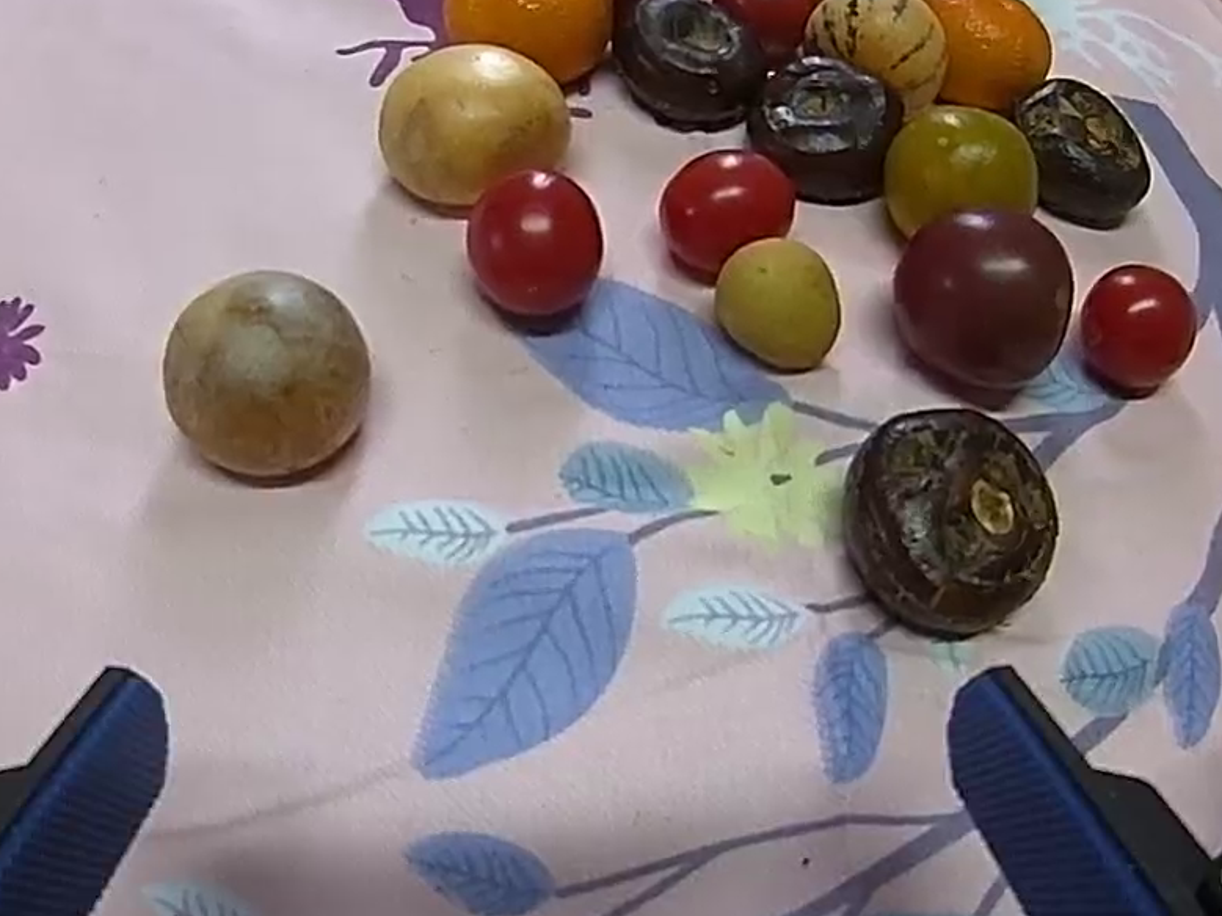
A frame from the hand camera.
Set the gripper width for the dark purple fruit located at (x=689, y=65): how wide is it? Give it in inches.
1.6 inches
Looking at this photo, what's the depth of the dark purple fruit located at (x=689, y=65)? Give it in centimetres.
24.4 centimetres
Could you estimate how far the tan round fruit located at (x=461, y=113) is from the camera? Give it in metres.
0.214 metres
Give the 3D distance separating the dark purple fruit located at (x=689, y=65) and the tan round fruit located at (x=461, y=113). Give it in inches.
2.7 inches
